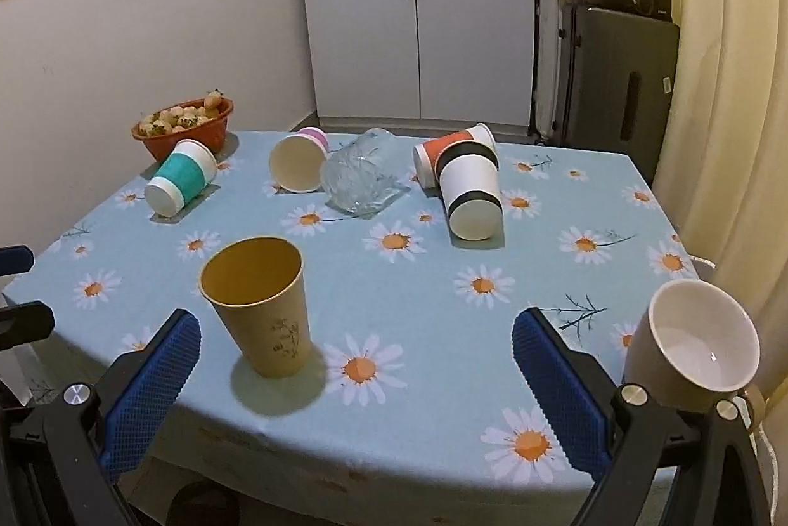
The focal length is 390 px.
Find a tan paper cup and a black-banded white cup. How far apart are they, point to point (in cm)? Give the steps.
Tan paper cup: at (296, 158), depth ≈ 47.7 cm
Black-banded white cup: at (465, 167), depth ≈ 38.7 cm
Difference in the image plane ≈ 18.6 cm
Depth difference = 47.7 − 38.7 = 9.0 cm
Total distance = √(difference in the image plane² + depth difference²) = √(18.6² + 9.0²) = 20.7 cm
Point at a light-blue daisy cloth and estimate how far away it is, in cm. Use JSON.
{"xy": [413, 427], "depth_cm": 22.1}
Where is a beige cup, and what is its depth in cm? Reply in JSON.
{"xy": [254, 287], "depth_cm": 27.6}
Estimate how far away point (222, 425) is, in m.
0.234
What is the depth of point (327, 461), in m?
0.210
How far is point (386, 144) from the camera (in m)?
0.446
